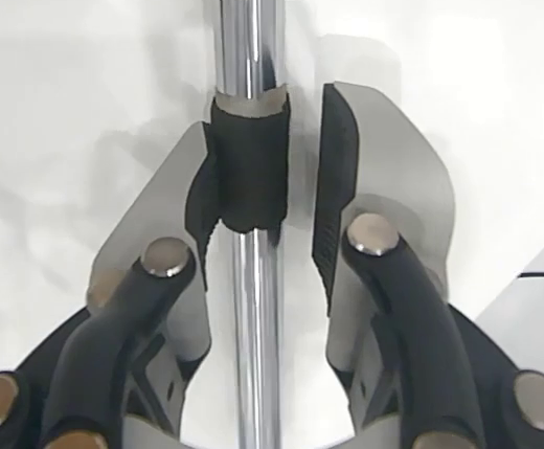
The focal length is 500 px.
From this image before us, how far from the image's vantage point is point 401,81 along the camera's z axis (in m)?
0.125

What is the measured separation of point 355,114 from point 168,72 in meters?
0.051

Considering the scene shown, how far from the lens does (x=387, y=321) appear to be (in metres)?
0.079

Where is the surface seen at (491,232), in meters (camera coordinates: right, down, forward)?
(0.064, 0.005, 0.152)

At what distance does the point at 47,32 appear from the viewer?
0.120m

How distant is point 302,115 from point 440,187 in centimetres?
4.6

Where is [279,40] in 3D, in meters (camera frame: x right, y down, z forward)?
(0.001, -0.038, 0.105)

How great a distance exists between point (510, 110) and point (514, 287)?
2.932ft

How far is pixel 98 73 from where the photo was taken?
0.126 metres

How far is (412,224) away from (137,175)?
8.1cm

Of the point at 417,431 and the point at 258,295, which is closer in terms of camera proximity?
the point at 417,431

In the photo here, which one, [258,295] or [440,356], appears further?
[258,295]

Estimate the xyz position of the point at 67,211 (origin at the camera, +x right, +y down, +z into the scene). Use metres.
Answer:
(-0.060, -0.002, 0.151)

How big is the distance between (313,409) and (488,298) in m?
0.074

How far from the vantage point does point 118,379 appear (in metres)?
0.074

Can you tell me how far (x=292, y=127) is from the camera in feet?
0.438

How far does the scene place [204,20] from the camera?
0.384 ft

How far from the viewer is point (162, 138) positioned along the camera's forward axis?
0.448ft

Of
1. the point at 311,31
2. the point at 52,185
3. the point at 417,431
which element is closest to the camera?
the point at 417,431

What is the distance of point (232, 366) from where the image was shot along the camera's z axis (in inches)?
7.21

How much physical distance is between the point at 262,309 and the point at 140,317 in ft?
0.213

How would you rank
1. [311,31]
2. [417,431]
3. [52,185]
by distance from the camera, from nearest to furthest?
[417,431], [311,31], [52,185]
